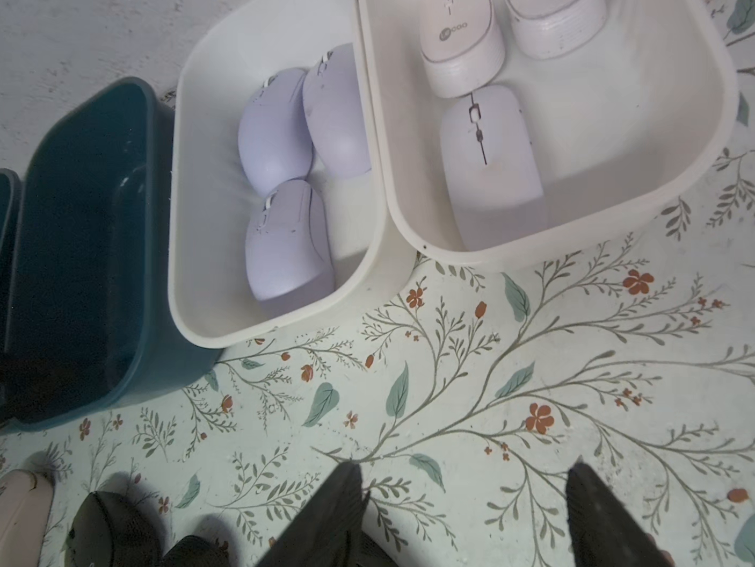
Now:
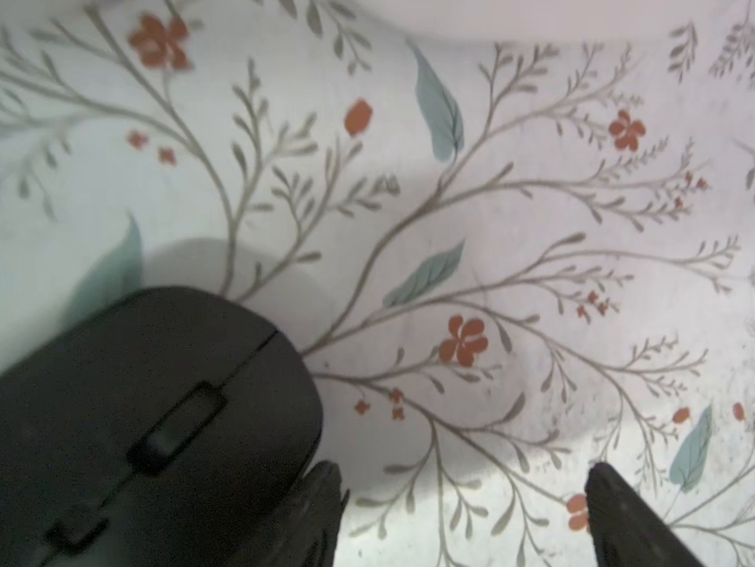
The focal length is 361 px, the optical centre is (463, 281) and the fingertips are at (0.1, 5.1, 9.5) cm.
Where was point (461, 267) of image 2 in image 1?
[534, 376]
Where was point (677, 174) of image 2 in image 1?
[690, 301]
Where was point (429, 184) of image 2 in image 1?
[514, 334]
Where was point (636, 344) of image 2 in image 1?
[673, 428]
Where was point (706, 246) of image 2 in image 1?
[735, 350]
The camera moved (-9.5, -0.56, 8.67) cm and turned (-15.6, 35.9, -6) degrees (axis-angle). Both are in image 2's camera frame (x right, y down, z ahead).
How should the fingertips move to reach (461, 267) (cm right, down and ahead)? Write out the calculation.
Same point in image 1: (534, 376)
Lens distortion: small
Without the rotation = (534, 376) rotated by (15.6, -35.9, 6) degrees = (291, 271)
Parallax in x = 291 − 461 = -170 px
Pixels from centre = 291 − 463 = -172 px
Depth = (focal length × move right − pixels from centre × move ahead) / parallax = (361 × (-9.5) − (-172) × 8.67) / (-170) = (-3429.5 − (-1491.24)) / (-170) = -1938.26 / (-170) = 11.4 cm
Right of the camera = (x − centre x) × depth / focal length = (461 − 463) × 11.4 / 361 = -0.1 cm
Down from the camera = (y − centre y) × depth / focal length = (267 − 281) × 11.4 / 361 = -0.4 cm
Offset = (right, down, depth) − fingertips = (-0.1, -0.4, 11.4) − (0.1, 5.1, 9.5) = (-0.2, -5.5, 1.9) cm
If I closed now, would that point be between the fingertips? no
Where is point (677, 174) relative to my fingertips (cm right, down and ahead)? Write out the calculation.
Same point in image 1: (690, 301)
Lens distortion: small
Without the rotation = (690, 301) rotated by (15.6, -35.9, 6) degrees = (442, 212)
Parallax in x = 442 − 677 = -235 px
Pixels from centre = 442 − 463 = -21 px
Depth = (focal length × move right − pixels from centre × move ahead) / parallax = (361 × (-9.5) − (-21) × 8.67) / (-235) = (-3429.5 − (-182.07)) / (-235) = -3247.43 / (-235) = 13.8 cm
Right of the camera ≈ 8.2 cm
Down from the camera ≈ -3.8 cm
Offset = (right, down, depth) − fingertips = (8.2, -3.8, 13.8) − (0.1, 5.1, 9.5) = (8.1, -8.9, 4.3) cm
If I closed now, would that point be between the fingertips? no
